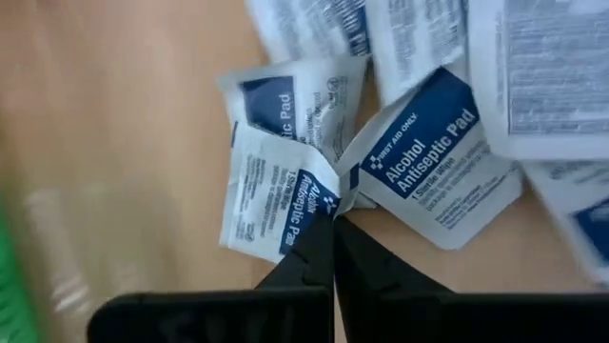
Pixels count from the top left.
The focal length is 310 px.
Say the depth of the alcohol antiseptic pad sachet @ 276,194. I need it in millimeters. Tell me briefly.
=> The camera is separated from the alcohol antiseptic pad sachet @ 276,194 by 100mm.
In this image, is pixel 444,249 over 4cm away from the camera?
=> Yes
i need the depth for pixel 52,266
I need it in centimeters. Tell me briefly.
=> From the lens, pixel 52,266 is about 13.0cm away.
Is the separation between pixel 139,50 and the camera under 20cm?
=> Yes
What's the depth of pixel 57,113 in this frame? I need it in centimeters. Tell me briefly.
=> The camera is separated from pixel 57,113 by 11.8cm.
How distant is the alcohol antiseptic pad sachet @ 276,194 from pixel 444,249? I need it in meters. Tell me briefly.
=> Between pixel 444,249 and the alcohol antiseptic pad sachet @ 276,194, the distance is 0.056m.
